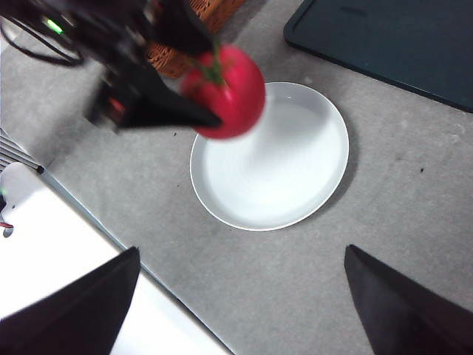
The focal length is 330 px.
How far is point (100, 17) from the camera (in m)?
0.210
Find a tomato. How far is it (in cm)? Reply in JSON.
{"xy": [230, 92], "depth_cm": 25.2}
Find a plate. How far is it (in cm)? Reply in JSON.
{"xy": [295, 178], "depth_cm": 37.1}
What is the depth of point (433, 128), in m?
0.345
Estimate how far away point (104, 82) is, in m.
0.232
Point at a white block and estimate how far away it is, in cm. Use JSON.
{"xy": [60, 267], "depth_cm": 43.2}
